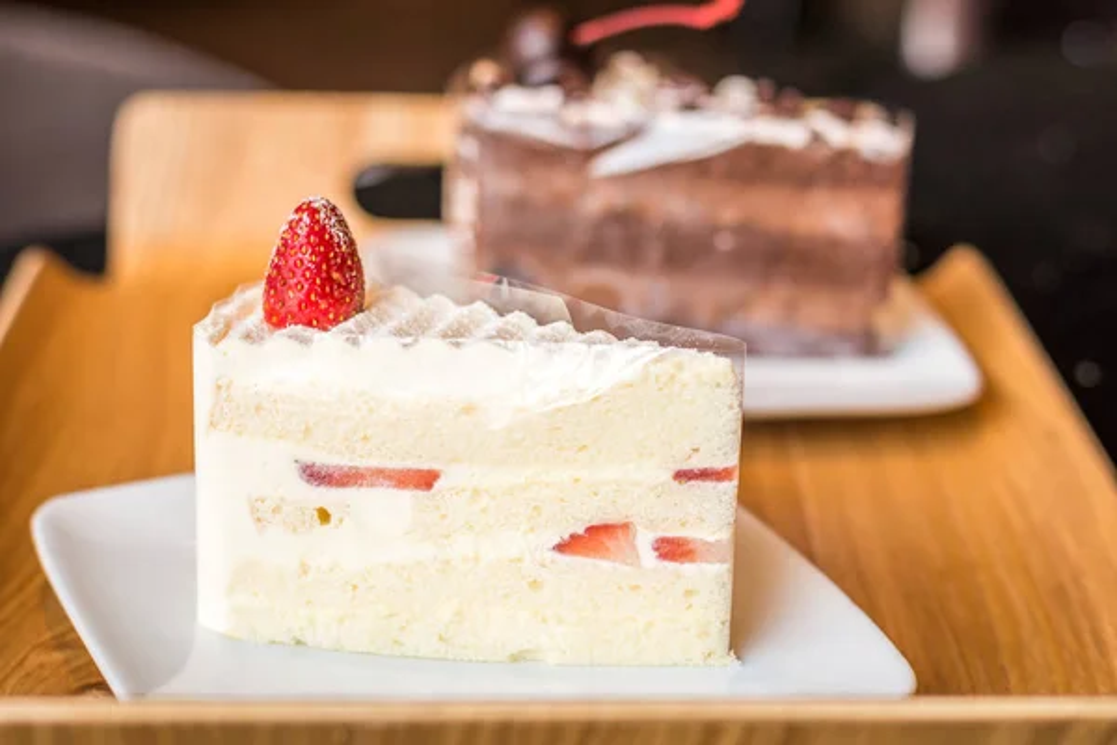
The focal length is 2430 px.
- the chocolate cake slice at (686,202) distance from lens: 67.7 cm
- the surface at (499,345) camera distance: 46.2 cm
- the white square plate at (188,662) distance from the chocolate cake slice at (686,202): 25.7 cm
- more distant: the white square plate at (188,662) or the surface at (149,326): the surface at (149,326)
